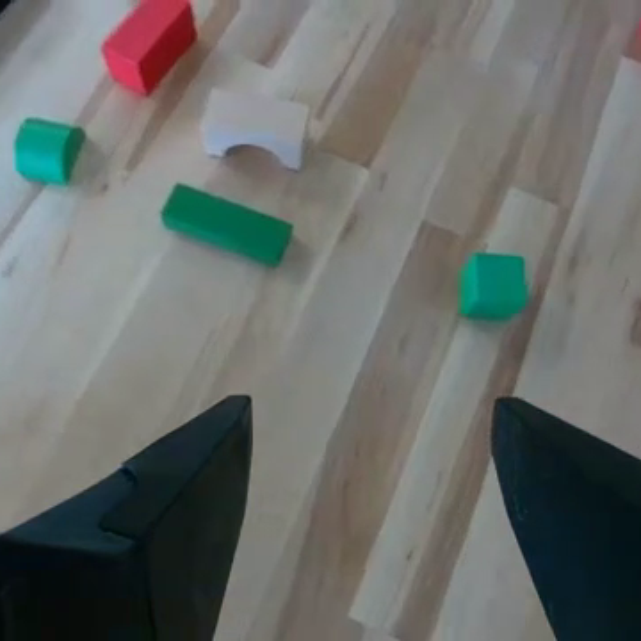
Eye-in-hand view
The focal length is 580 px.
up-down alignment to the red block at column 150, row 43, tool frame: 9.9 cm up
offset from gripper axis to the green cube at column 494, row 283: 8.2 cm right, 3.4 cm down
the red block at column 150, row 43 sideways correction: 12.4 cm left
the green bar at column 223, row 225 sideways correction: 7.4 cm left
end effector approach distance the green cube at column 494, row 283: 22.0 cm
